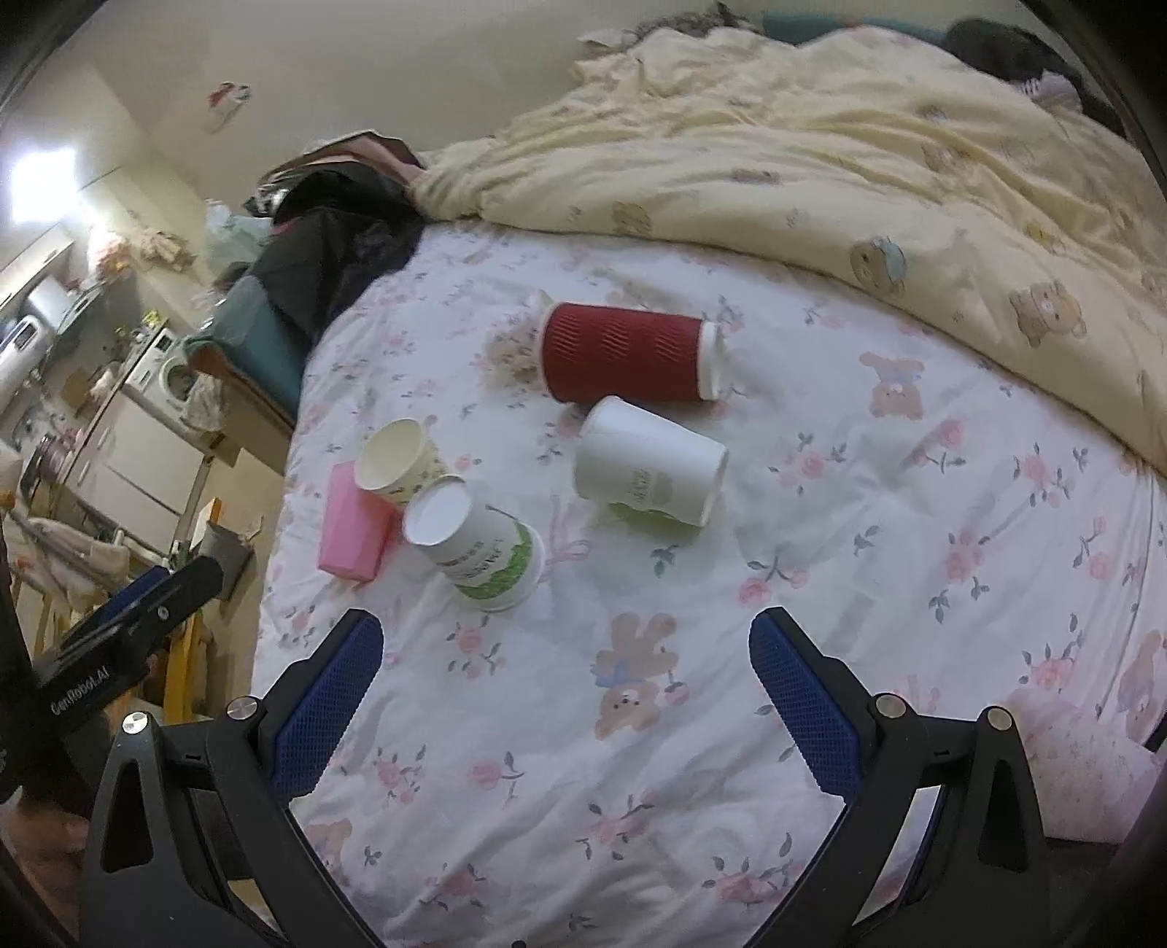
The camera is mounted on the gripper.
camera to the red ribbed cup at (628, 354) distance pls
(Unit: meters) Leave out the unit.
0.309
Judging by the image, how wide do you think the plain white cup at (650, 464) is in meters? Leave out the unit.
0.058
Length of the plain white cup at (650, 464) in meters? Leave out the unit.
0.087
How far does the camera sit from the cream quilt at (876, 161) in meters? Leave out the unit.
0.307
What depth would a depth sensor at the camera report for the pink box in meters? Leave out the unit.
0.348
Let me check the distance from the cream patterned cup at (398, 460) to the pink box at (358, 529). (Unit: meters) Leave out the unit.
0.073
